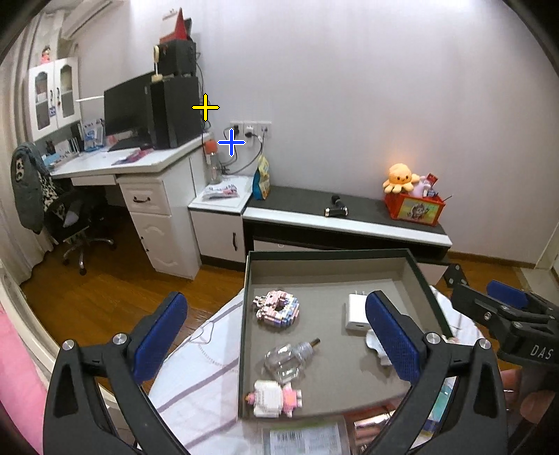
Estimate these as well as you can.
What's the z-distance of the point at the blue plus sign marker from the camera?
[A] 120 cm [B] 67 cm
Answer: A
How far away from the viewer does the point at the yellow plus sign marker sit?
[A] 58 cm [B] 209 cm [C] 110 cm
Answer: C
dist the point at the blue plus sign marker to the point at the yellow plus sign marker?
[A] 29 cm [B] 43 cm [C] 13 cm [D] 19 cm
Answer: A
